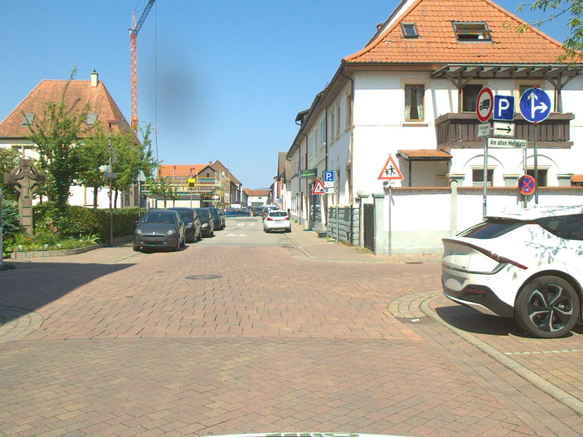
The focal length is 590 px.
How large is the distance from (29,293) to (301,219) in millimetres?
41892

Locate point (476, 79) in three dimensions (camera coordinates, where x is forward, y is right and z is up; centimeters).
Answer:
(2293, 716, 513)

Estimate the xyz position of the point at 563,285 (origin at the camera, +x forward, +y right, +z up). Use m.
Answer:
(7.06, 3.23, -0.76)

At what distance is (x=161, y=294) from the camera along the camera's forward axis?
10.6 meters

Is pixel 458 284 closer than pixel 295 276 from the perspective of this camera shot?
Yes

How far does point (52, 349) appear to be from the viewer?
657cm

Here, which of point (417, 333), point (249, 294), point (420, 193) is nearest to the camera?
point (417, 333)

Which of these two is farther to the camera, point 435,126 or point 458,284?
point 435,126

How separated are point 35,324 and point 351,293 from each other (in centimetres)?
532

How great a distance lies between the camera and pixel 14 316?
867 centimetres

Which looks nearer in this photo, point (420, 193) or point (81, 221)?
point (420, 193)

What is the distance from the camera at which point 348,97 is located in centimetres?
2502

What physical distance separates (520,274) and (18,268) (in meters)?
13.8

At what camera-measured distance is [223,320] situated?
8246 millimetres

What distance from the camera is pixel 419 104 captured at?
2327 centimetres

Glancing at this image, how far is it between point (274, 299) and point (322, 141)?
24.8 meters

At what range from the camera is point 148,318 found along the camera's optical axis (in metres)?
8.39

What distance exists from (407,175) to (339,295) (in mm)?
13254

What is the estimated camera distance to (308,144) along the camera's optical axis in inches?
1768

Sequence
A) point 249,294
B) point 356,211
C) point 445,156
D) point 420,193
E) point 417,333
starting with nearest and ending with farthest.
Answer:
point 417,333 → point 249,294 → point 420,193 → point 445,156 → point 356,211

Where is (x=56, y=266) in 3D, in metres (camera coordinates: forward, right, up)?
(16.51, -6.63, -1.29)

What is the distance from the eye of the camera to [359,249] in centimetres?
2069

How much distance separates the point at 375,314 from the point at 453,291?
1.35m
